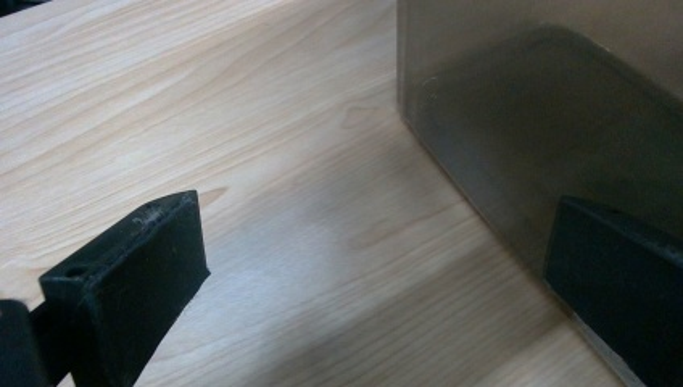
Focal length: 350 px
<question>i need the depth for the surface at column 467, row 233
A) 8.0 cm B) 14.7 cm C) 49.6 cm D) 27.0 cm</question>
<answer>B</answer>
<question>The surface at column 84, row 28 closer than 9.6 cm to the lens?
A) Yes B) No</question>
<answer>B</answer>
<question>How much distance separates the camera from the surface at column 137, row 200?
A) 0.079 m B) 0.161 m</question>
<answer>B</answer>
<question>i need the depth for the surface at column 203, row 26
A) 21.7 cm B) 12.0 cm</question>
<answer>A</answer>
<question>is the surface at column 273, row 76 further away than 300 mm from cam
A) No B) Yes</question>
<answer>A</answer>
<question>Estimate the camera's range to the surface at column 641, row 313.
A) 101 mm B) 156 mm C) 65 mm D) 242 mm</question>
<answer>C</answer>
